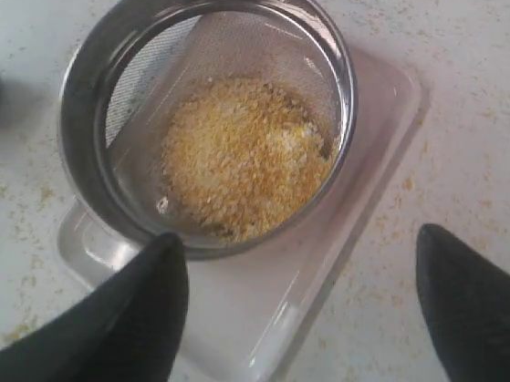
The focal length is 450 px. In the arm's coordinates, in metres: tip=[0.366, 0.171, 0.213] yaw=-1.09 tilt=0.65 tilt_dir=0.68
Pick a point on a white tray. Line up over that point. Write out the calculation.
White tray: pixel (252, 297)
Spot straight below the gripper: (330, 274)
Offset right in the image ≈ -0.054 m
Offset up in the image ≈ -0.016 m
Image right, in the arm's axes = (cos(yaw), sin(yaw)) = (cos(-1.09), sin(-1.09)) = (0.462, -0.887)
Image up, in the arm's axes = (-sin(yaw), cos(yaw)) = (0.887, 0.462)
Move = offset right * image right + offset up * image up = -0.054 * (0.462, -0.887) + (-0.016) * (0.887, 0.462) = (-0.039, 0.041) m
Target = tip + move = (0.366, 0.171) + (-0.039, 0.041) = (0.327, 0.212) m
Distance to move = sqrt((-0.039)^2 + 0.041^2) = 0.057 m
Already lined up (within 0.02 m)? 0.057 >= 0.02, so no
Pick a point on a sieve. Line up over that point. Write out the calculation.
Sieve: pixel (199, 25)
Spot straight below the gripper: (330, 274)
Offset right in the image ≈ -0.105 m
Offset up in the image ≈ 0.195 m
Image right, in the arm's axes = (cos(yaw), sin(yaw)) = (cos(-1.09), sin(-1.09)) = (0.462, -0.887)
Image up, in the arm's axes = (-sin(yaw), cos(yaw)) = (0.887, 0.462)
Move = offset right * image right + offset up * image up = -0.105 * (0.462, -0.887) + 0.195 * (0.887, 0.462) = (0.124, 0.183) m
Target = tip + move = (0.366, 0.171) + (0.124, 0.183) = (0.490, 0.354) m
Distance to move = sqrt(0.124^2 + 0.183^2) = 0.221 m
Already lined up (within 0.02 m)? 0.221 >= 0.02, so no
